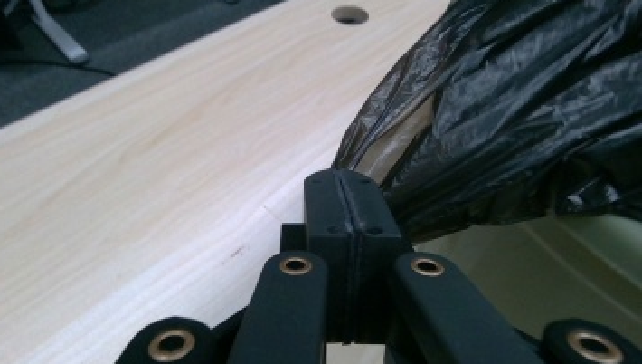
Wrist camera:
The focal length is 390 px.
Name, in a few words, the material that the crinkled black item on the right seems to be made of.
Thin, shiny plastic.

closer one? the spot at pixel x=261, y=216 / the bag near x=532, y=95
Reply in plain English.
The bag near x=532, y=95 sits closer.

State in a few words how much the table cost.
Can't tell from the photo.

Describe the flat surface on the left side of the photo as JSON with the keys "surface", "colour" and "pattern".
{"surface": "tabletop", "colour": "pale beige", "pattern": "wood grain"}

